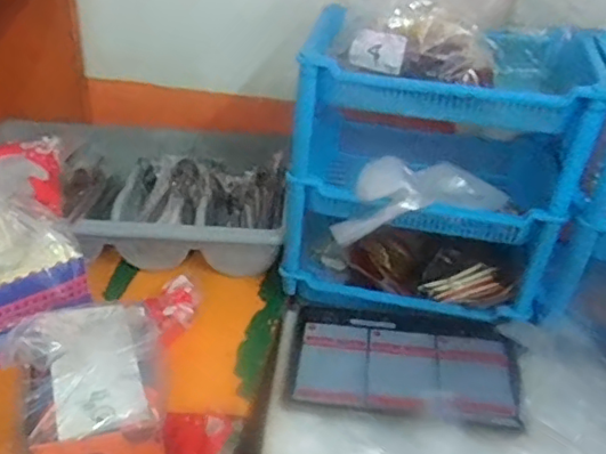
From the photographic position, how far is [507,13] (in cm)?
80.9

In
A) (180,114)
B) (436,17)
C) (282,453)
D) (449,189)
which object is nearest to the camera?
(282,453)

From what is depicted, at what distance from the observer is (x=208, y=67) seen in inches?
42.31

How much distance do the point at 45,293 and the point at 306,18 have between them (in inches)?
20.61

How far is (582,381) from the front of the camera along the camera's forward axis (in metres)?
0.709

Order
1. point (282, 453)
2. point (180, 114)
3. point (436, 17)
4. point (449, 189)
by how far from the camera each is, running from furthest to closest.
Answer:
1. point (180, 114)
2. point (449, 189)
3. point (436, 17)
4. point (282, 453)

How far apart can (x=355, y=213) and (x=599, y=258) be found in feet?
0.935

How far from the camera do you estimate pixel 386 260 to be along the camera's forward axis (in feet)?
2.891

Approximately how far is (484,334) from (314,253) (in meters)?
0.254

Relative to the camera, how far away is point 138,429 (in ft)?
1.744

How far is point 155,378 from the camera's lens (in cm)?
59.4

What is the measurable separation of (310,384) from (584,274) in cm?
35.2

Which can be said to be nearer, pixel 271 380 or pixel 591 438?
pixel 591 438

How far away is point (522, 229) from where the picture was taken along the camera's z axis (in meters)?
0.738

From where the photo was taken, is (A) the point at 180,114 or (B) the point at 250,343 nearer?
(B) the point at 250,343

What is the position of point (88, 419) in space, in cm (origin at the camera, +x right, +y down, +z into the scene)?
(-18.1, 16.2, 53.3)

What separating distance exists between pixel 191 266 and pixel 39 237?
0.220 m

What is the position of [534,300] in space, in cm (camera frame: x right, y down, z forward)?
(26.8, 8.9, 81.0)

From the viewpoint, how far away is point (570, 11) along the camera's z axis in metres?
0.842

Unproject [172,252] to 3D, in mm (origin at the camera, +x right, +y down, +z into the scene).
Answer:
(-174, 35, 872)

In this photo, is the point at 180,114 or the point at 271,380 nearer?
the point at 271,380

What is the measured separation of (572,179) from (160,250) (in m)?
0.501

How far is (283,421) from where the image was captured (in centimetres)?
67.3
